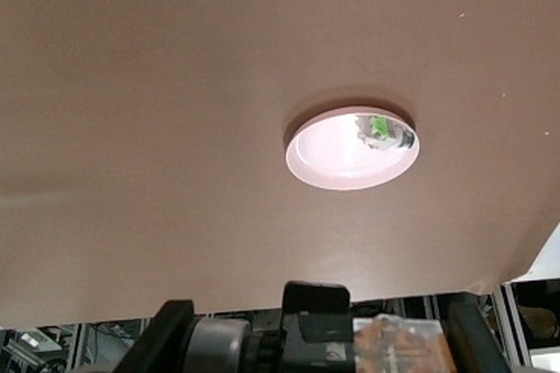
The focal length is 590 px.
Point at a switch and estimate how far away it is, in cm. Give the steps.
Location: (398, 357)
Endpoints: (354, 350), (453, 362)
Apparent span = √((453 - 354)² + (362 - 350)²) = 100 px
True span ≈ 2.3 cm
Depth = focal length × true span / apparent span = 590 × 2.3 / 100 = 13.6 cm
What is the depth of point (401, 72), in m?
0.71
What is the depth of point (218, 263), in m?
1.09
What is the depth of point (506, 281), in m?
1.32
